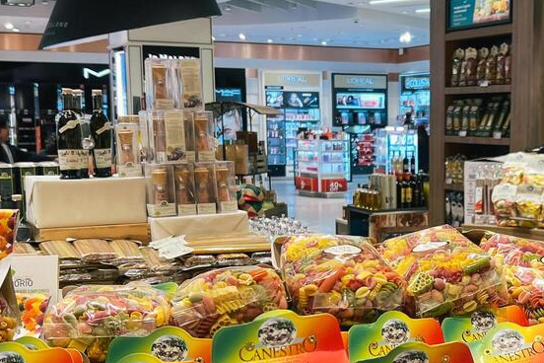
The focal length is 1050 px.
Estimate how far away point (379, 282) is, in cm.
110.0
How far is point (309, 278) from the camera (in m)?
1.102
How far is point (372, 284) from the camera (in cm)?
109.8
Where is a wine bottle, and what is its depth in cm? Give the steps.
Pixel: (72, 137)
Endpoints: (70, 90), (72, 177)
Apparent size = sqrt((72 - 70)**2 + (177 - 90)**2) = 87 px
Real size ~ 27.3 cm
Depth = focal length * real size / apparent size = 1050 * 27.3 / 87 = 329.5 cm
